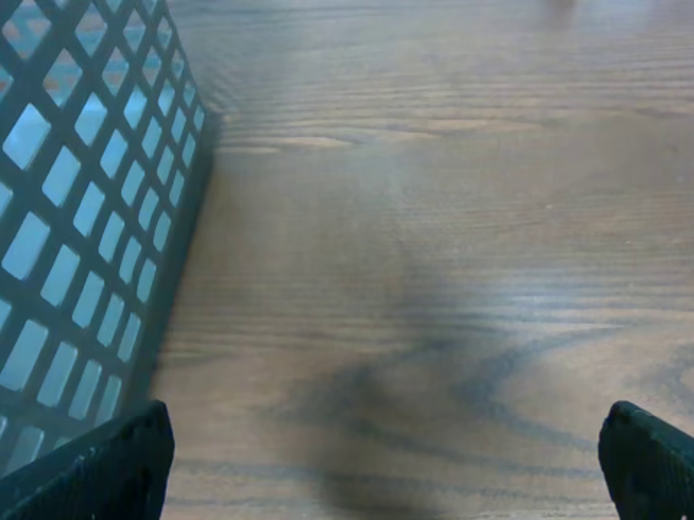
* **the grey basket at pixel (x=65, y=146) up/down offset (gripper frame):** 2.8 centimeters up
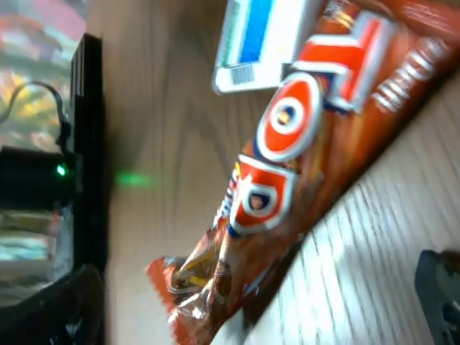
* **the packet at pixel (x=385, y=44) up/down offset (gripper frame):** 6.7 centimeters up
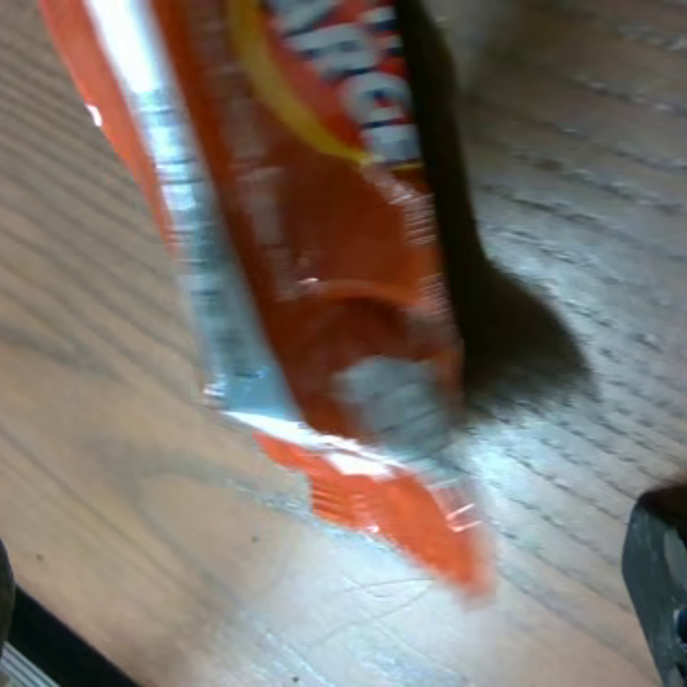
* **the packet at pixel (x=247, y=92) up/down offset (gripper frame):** 6.8 centimeters up
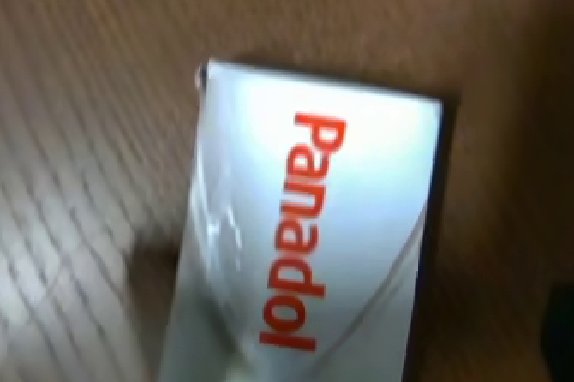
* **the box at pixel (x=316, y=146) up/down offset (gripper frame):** 2.3 centimeters up
